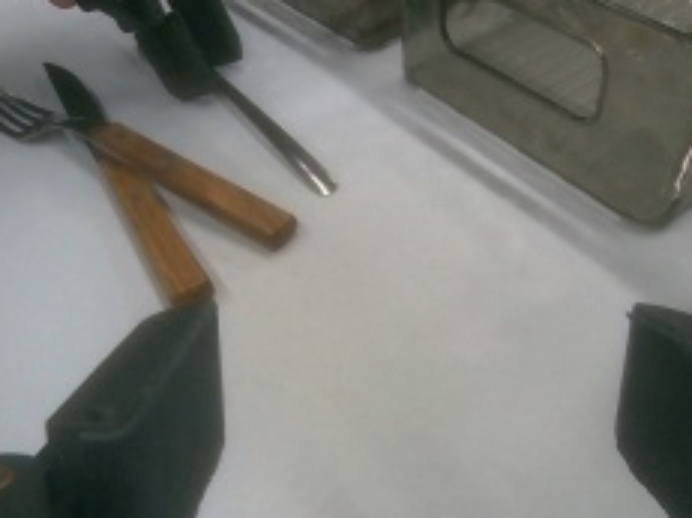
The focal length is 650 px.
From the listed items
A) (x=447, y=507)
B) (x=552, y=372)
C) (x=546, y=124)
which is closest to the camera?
(x=447, y=507)

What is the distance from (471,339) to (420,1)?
154 millimetres

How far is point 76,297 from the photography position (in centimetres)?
24.5

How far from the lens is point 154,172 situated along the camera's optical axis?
0.884 feet

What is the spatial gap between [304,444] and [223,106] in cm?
18.9

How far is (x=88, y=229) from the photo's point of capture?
271mm

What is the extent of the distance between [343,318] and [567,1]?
0.13m

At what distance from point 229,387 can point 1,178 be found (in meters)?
0.17

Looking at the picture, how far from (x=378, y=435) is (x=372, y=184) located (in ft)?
0.39

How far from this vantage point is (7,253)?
0.27 meters

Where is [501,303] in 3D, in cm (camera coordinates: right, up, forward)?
(5.5, -1.6, 22.7)

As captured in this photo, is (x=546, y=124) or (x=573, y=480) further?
(x=546, y=124)

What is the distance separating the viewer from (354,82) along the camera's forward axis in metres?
0.33

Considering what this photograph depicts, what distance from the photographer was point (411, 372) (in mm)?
210

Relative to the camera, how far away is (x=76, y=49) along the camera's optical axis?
374 mm

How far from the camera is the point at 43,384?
0.717 feet

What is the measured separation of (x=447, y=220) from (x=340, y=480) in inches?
4.53

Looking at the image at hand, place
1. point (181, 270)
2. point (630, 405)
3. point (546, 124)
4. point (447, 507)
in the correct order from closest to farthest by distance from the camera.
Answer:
point (630, 405) → point (447, 507) → point (181, 270) → point (546, 124)

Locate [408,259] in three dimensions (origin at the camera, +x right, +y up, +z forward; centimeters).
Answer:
(2.4, 0.0, 24.5)

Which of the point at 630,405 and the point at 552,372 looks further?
the point at 552,372

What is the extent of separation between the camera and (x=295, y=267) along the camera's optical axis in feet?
0.81

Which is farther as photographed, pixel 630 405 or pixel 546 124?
pixel 546 124

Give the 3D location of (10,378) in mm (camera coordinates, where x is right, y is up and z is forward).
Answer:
(-114, -41, 221)
